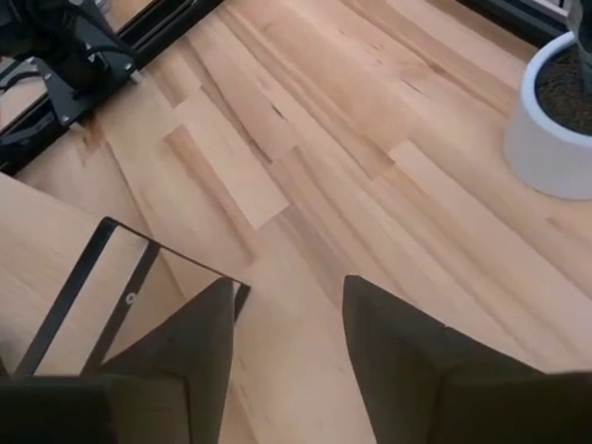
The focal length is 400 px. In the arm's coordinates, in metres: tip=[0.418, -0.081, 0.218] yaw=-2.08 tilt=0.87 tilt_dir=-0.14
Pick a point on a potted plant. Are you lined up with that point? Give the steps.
Potted plant: at (579, 133)
Spot straight below the gripper: (386, 368)
Offset right in the image ≈ 0.139 m
Offset up in the image ≈ 0.127 m
Image right, in the arm's axes = (cos(yaw), sin(yaw)) = (cos(-2.08), sin(-2.08)) = (-0.487, -0.873)
Image up, in the arm's axes = (-sin(yaw), cos(yaw)) = (0.873, -0.487)
Move = offset right × image right + offset up × image up = 0.139 × (-0.487, -0.873) + 0.127 × (0.873, -0.487) = (0.043, -0.183) m
Goal = tip + move = (0.418, -0.081) + (0.043, -0.183) = (0.461, -0.264) m
Length of the move = √(0.043² + (-0.183)²) = 0.188 m
Lined up (within 0.02 m)? 0.188 ≥ 0.02, so no
